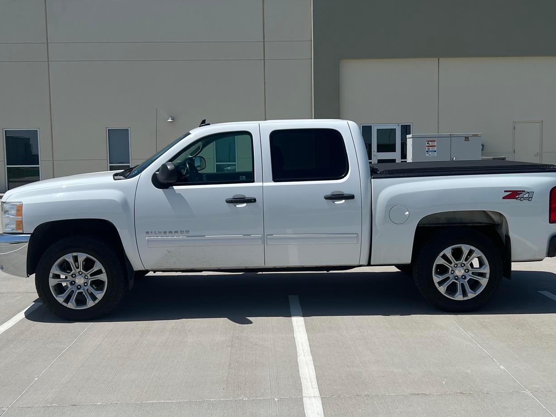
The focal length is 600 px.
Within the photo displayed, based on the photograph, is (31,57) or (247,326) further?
(31,57)

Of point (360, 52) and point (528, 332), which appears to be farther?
point (360, 52)

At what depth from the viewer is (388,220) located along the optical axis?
6.16 metres

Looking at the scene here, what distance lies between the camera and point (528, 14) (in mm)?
21356

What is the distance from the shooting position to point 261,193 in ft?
20.1

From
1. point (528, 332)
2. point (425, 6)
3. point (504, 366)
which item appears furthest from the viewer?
point (425, 6)

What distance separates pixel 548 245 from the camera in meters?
6.22

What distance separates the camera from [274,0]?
21.5 metres

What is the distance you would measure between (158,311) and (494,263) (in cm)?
367

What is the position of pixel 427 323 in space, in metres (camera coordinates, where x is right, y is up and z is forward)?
(1.52, -1.16, 6.03)

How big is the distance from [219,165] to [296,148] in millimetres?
837

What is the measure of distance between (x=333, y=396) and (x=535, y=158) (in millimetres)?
20581

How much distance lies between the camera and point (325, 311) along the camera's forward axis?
21.3ft

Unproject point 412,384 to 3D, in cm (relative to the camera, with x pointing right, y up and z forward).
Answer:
(101, -133, 450)

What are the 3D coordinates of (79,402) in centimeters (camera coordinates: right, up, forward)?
(-142, -139, 434)

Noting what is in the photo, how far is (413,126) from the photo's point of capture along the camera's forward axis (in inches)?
858

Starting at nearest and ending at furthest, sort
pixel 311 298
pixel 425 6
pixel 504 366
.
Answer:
pixel 504 366
pixel 311 298
pixel 425 6

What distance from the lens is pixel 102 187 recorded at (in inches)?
245

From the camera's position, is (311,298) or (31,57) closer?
(311,298)

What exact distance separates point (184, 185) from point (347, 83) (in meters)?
16.6

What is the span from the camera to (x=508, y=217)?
6.17 meters

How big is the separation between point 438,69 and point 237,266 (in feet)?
57.8

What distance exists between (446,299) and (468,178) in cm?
130
